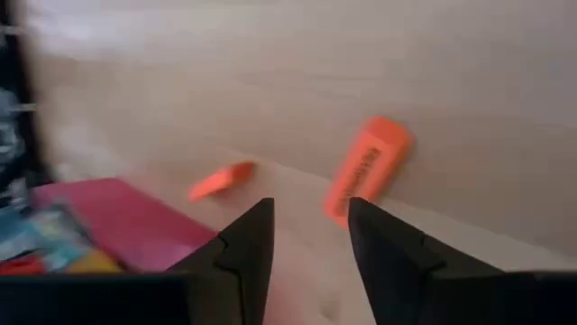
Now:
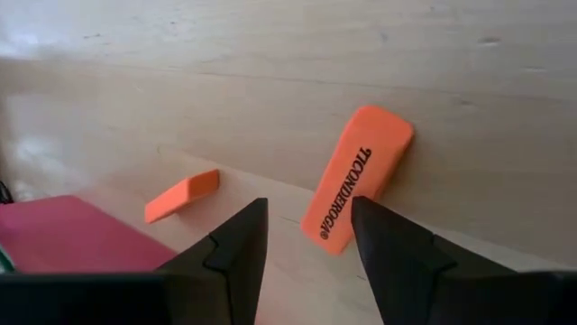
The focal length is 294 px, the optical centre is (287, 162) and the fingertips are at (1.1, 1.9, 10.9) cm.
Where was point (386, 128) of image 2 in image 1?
[391, 134]
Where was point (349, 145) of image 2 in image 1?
[362, 146]
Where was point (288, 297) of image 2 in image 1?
[305, 263]
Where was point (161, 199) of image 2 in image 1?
[201, 184]
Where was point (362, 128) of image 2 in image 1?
[373, 134]
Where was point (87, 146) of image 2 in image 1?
[133, 137]
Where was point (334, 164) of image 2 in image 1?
[349, 160]
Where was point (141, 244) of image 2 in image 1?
[180, 220]
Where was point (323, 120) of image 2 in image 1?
[342, 127]
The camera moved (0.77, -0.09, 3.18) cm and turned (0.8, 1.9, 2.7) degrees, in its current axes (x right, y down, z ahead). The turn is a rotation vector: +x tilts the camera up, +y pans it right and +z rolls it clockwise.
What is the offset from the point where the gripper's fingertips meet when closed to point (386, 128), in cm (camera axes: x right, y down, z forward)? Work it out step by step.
In image 1: (391, 134)
Lens distortion: small
Corrected for the turn = (391, 134) rotated by (-0.8, -1.9, -2.7) degrees = (379, 134)
Disparity in x = 379 - 386 = -7 px, too small to triangulate
Depth by eye ≈ 9.5 cm
Right of the camera = (x - centre x) · depth / focal length = (386 - 287) · 9.5 / 294 = 3.2 cm
Down from the camera = (y - centre y) · depth / focal length = (128 - 162) · 9.5 / 294 = -1.1 cm
Offset = (right, down, depth) - fingertips = (3.2, -1.1, 9.5) - (1.1, 1.9, 10.9) = (2.1, -3.0, -1.4) cm
If I closed now, would that point be between the fingertips? no
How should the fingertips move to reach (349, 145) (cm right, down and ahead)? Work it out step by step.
In image 1: (362, 146)
Lens distortion: small
Corrected for the turn = (362, 146) rotated by (-0.8, -1.9, -2.7) degrees = (351, 147)
Disparity in x = 351 - 349 = 2 px, too small to triangulate
Depth by eye ≈ 10.2 cm
Right of the camera = (x - centre x) · depth / focal length = (349 - 287) · 10.2 / 294 = 2.2 cm
Down from the camera = (y - centre y) · depth / focal length = (145 - 162) · 10.2 / 294 = -0.6 cm
Offset = (right, down, depth) - fingertips = (2.2, -0.6, 10.2) - (1.1, 1.9, 10.9) = (1.1, -2.5, -0.7) cm
If I closed now, would that point be between the fingertips? no
